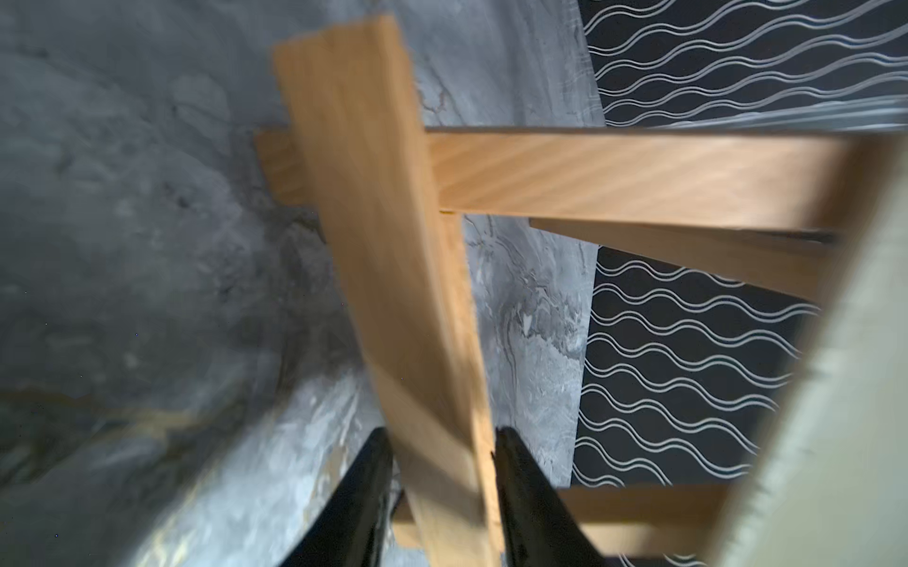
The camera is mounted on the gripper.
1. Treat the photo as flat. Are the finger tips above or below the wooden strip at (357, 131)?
Below
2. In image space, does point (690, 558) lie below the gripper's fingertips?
Yep
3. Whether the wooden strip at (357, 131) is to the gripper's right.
Nope
